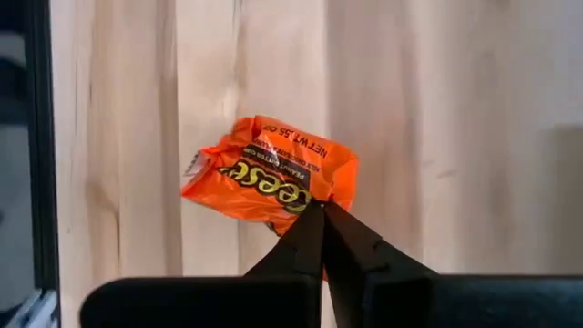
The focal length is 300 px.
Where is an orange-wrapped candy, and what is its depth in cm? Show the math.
Location: (274, 168)
Endpoints: (255, 221), (292, 127)
Apparent size = sqrt((292 - 255)^2 + (221 - 127)^2) = 101 px
Physical size ≈ 3.8 cm
Depth = focal length * physical size / apparent size = 300 * 3.8 / 101 = 11.3 cm
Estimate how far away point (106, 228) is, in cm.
18.4
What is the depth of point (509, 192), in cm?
13.2
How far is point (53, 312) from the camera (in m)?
0.194
